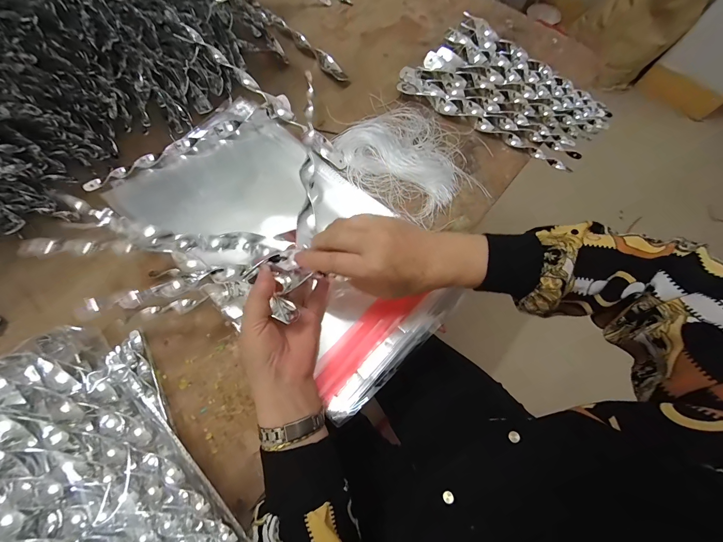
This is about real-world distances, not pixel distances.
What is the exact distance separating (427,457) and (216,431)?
39.0 centimetres

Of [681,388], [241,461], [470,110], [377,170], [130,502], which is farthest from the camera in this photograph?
[470,110]

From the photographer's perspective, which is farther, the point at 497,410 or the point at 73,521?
the point at 497,410

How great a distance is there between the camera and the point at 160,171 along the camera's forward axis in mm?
444

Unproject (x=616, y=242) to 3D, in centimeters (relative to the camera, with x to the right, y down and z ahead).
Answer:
(24.4, -2.7, 29.8)

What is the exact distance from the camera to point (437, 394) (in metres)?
0.583

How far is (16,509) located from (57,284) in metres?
0.255

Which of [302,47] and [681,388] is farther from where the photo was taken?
[302,47]

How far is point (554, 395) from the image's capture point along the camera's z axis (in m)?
1.022

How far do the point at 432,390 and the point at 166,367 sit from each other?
43.8 cm

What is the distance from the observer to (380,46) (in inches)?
21.91

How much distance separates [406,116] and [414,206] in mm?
166

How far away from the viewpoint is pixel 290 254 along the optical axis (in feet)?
1.031

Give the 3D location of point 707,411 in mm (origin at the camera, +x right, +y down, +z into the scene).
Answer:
(208, 85, 188)

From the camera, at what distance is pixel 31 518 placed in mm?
256

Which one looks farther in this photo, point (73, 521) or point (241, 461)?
point (241, 461)

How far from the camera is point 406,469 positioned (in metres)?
0.556

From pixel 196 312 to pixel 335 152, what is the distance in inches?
11.47

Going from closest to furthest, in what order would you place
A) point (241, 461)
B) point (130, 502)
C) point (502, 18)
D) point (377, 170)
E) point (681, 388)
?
point (681, 388) → point (130, 502) → point (241, 461) → point (377, 170) → point (502, 18)

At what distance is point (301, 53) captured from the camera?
0.541 metres

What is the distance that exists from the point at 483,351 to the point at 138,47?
3.894 feet

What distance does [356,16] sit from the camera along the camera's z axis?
58.8 centimetres

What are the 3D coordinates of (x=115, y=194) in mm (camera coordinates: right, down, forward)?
(-326, -102, 413)
